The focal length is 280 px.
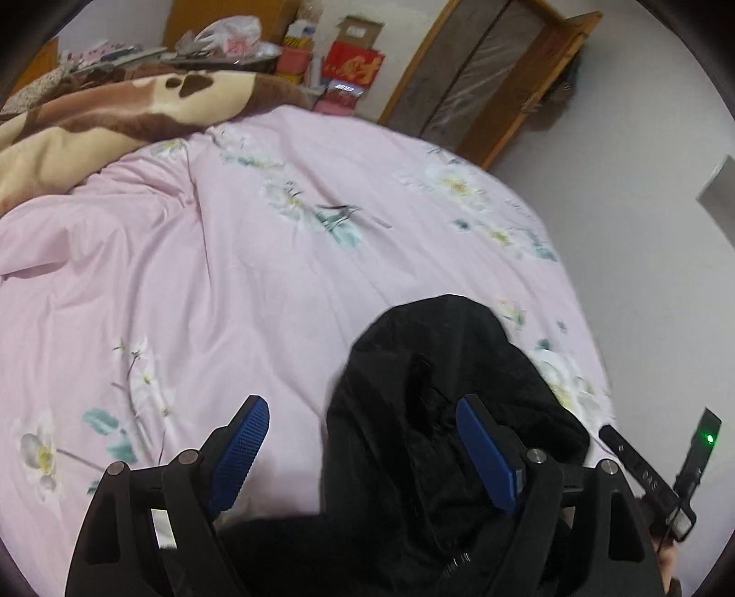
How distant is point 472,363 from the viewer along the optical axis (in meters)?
0.274

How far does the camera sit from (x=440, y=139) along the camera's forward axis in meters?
2.263

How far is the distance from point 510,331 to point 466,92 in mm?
2615

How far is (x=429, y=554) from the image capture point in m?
0.166

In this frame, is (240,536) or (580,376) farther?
(580,376)

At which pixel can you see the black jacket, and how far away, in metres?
(441,413), 0.247 metres

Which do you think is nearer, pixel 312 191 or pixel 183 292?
pixel 183 292

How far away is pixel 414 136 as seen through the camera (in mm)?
2254

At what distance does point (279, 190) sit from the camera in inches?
13.87

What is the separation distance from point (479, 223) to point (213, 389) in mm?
598

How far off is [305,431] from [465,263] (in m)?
0.371

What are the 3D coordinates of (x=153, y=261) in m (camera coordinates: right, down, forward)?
(-0.234, -0.065, 0.244)

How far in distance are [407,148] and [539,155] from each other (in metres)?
1.559

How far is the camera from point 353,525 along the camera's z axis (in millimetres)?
173

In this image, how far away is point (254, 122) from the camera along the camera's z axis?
481 millimetres

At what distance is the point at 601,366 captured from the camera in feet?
1.421

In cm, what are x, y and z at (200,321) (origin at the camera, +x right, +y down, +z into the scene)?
(-16.2, 0.1, 24.6)

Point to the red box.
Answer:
(357, 68)
